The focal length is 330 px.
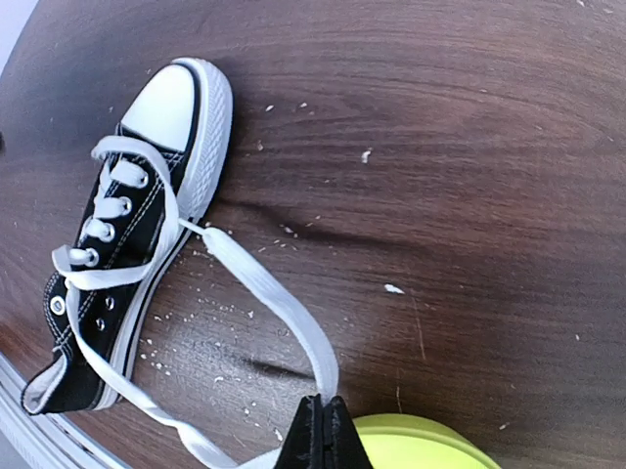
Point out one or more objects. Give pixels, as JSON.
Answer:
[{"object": "white laces", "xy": [266, 285]}]

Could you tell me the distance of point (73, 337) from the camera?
139 mm

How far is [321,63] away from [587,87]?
16.2cm

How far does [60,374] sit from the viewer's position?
14.0 centimetres

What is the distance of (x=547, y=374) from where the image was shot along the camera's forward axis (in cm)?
12.7

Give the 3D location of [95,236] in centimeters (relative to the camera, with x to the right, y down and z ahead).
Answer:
(-11.4, 0.2, 14.4)

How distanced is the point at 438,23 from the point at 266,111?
0.12 m

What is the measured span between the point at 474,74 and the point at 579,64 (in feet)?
0.24

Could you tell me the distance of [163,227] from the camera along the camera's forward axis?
0.525ft

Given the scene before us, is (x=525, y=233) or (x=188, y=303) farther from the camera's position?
(x=188, y=303)

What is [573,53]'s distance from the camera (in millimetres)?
139

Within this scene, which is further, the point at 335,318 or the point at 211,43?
the point at 211,43

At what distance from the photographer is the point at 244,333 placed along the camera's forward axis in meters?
0.17

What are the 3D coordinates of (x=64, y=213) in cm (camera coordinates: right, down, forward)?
(-22.7, -1.7, 23.7)

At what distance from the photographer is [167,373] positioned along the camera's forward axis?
18.5cm

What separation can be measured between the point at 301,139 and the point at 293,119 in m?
0.01

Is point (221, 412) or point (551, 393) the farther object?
point (221, 412)

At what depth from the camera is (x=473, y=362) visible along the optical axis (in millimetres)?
139
